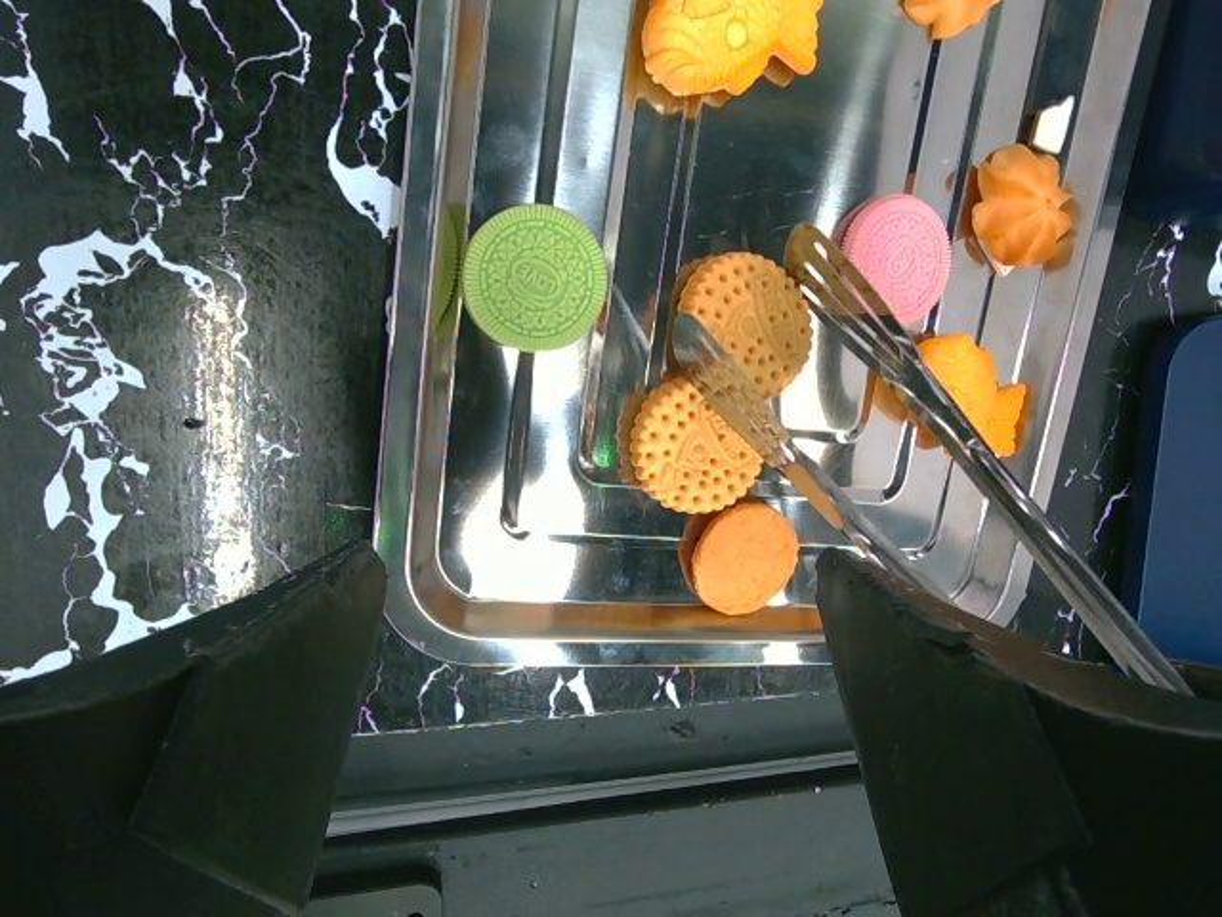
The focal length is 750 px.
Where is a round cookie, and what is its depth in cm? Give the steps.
Location: (745, 297)
Opposite edges: (704, 261), (804, 364)
Span in pixels = sqrt((804 - 704)^2 + (364 - 261)^2) = 144 px
Real span: about 4.7 cm
Distance from the camera = focal length * real span / span in pixels = 750 * 4.7 / 144 = 24.5 cm
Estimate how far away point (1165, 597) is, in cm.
34.5
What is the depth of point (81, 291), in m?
0.202
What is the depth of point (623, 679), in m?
0.275
